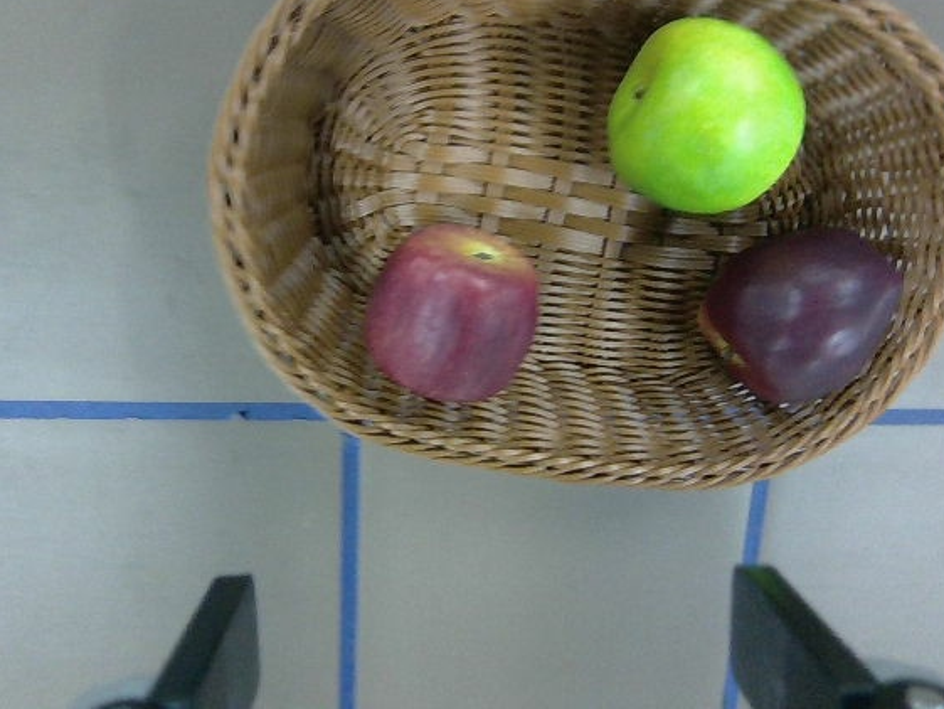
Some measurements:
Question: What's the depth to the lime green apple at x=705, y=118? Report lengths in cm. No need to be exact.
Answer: That's 33 cm.

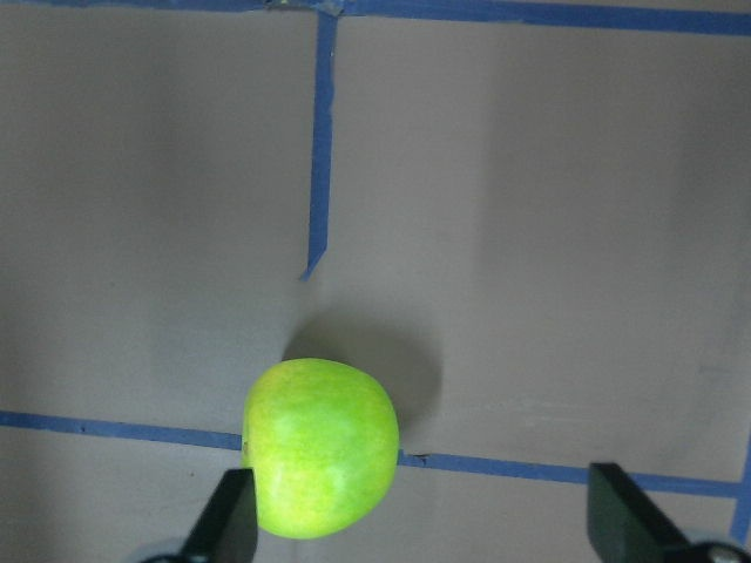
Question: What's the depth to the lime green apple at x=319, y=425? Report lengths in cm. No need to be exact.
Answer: That's 23 cm.

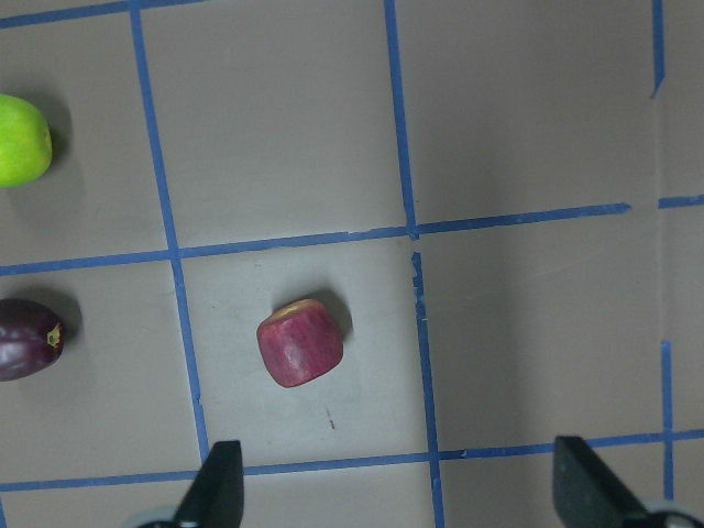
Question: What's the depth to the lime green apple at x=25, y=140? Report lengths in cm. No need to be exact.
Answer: That's 44 cm.

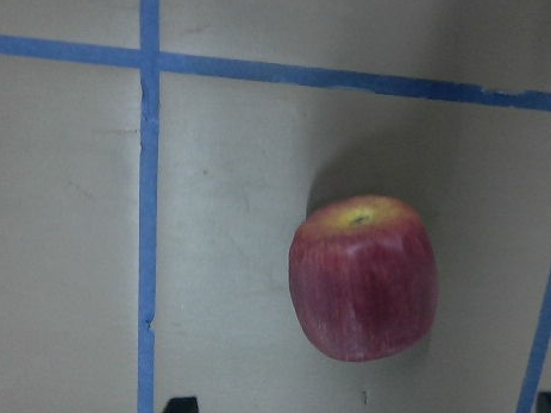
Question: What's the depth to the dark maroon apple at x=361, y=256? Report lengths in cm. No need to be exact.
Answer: That's 25 cm.

